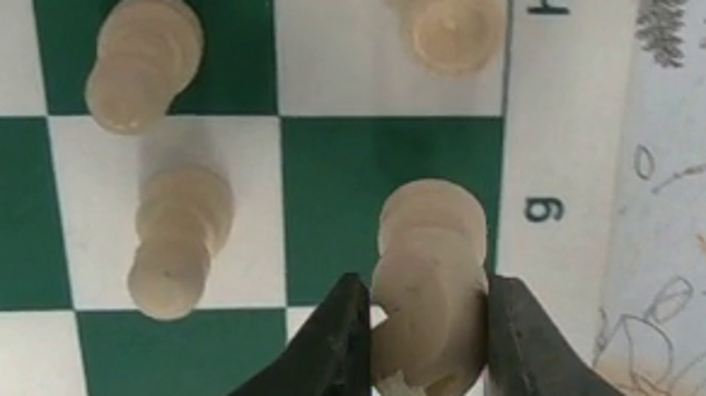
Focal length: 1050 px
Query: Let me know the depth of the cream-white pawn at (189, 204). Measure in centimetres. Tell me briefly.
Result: Roughly 16.9 cm from the viewpoint.
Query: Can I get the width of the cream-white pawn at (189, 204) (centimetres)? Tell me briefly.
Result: Just about 1.3 cm.
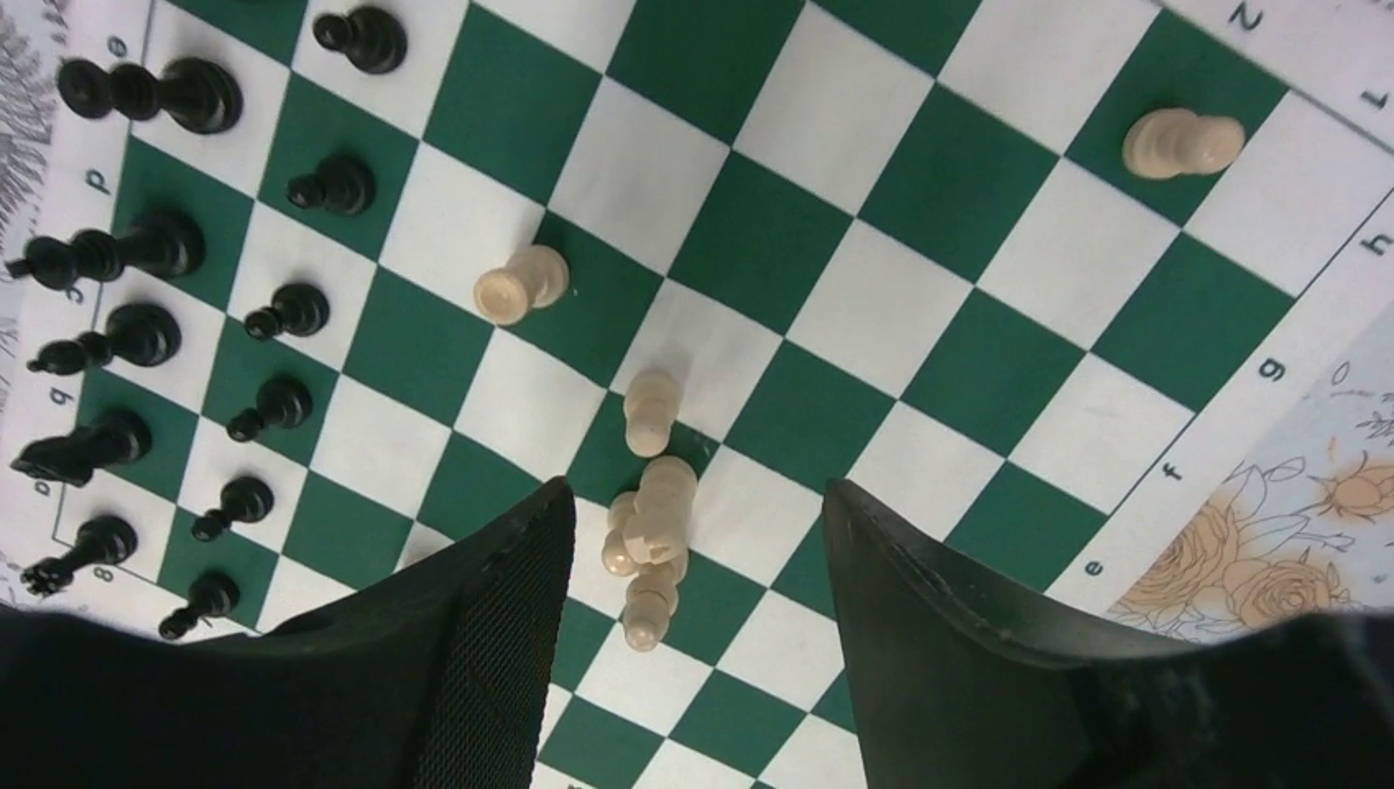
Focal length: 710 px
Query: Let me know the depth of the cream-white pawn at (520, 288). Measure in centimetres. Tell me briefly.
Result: Roughly 16.7 cm from the viewpoint.
